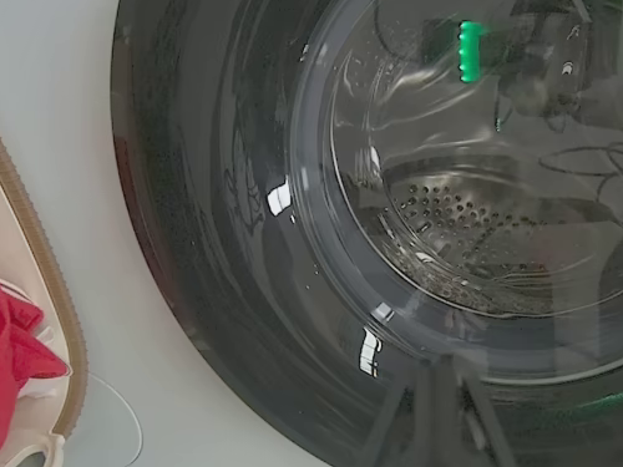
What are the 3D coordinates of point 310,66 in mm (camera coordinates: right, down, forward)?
(1, -98, 374)

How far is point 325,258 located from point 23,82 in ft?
0.705

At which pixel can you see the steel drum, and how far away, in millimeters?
(480, 244), 382 millimeters

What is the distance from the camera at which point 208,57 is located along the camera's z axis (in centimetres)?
35.3

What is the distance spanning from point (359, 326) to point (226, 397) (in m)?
0.127

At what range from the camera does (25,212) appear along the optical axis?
1.410ft

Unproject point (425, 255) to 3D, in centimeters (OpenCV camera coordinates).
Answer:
(7.5, 1.5, 39.8)

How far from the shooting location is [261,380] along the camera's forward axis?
1.355 feet

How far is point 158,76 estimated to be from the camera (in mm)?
361

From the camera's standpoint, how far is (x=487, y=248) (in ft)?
1.248

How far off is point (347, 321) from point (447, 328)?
69 millimetres

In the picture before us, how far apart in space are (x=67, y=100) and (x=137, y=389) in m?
0.219

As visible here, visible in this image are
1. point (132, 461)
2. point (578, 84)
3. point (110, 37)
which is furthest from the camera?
point (132, 461)

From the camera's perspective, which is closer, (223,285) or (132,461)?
(223,285)

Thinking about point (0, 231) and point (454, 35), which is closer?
point (454, 35)

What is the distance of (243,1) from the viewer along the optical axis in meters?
0.339

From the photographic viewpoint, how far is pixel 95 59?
40.3 centimetres

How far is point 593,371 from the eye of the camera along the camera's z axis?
36.4 centimetres
